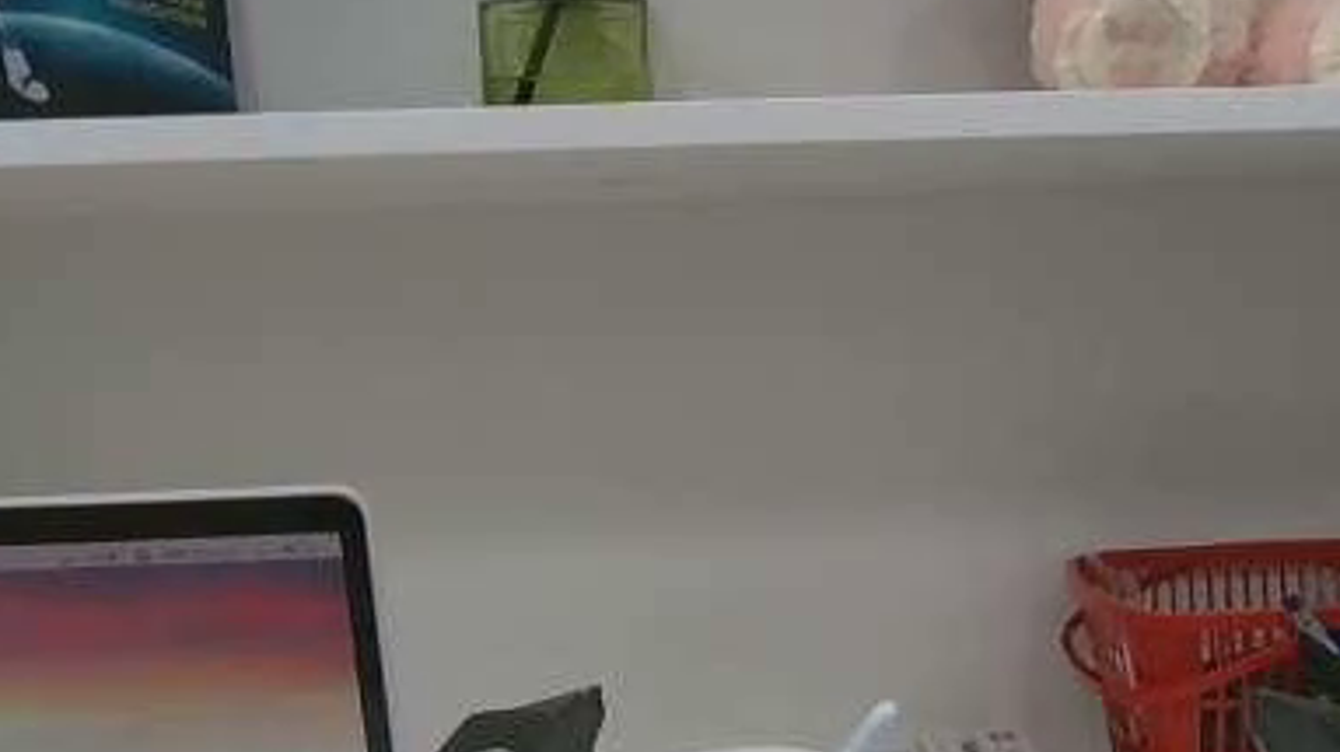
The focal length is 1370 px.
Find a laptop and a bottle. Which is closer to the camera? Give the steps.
Laptop: pixel (33, 708), depth ≈ 40.0 cm
Bottle: pixel (593, 61), depth ≈ 73.9 cm
Compare the depths: 40.0 < 73.9
Answer: laptop
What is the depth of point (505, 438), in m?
0.786
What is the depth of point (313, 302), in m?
0.776
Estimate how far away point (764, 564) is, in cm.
79.8
